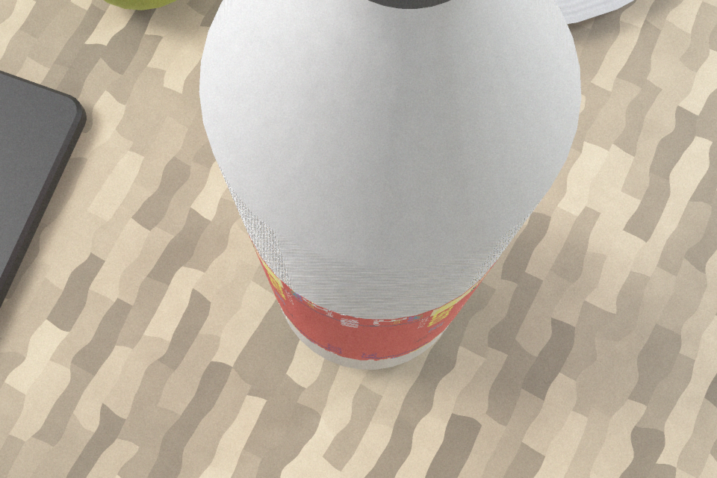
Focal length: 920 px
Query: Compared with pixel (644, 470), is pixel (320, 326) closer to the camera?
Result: yes
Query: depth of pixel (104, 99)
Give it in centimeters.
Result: 45.8 cm
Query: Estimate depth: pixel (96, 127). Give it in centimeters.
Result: 45.4 cm
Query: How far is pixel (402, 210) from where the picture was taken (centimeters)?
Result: 18.9 cm
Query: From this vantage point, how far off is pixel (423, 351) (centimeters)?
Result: 42.6 cm
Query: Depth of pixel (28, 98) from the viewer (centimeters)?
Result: 44.5 cm
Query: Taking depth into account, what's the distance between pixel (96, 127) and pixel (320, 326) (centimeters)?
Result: 19.5 cm
